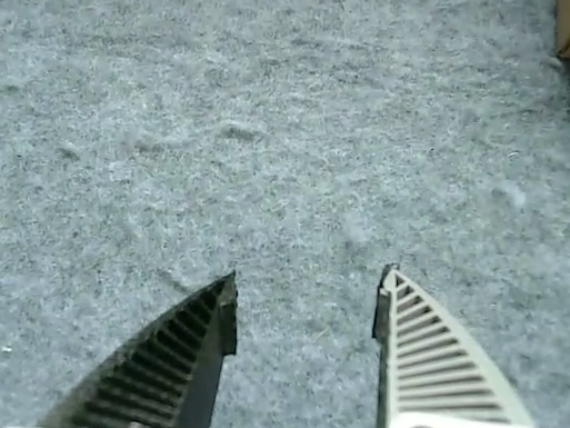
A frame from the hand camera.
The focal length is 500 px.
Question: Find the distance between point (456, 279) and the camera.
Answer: About 16.3 cm.

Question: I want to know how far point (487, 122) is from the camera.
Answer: About 17.8 cm from the camera.

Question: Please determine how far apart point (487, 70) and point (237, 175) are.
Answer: Best guess: 9.7 cm.

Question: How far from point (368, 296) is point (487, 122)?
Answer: About 7.4 cm, straight-line.

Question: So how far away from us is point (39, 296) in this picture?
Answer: It's roughly 17.3 cm from the lens.

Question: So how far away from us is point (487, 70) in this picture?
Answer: The depth is 18.4 cm.

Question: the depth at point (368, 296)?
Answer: It's roughly 16.4 cm from the lens.

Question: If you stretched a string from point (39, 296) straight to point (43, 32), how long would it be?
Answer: They're about 11.0 cm apart.

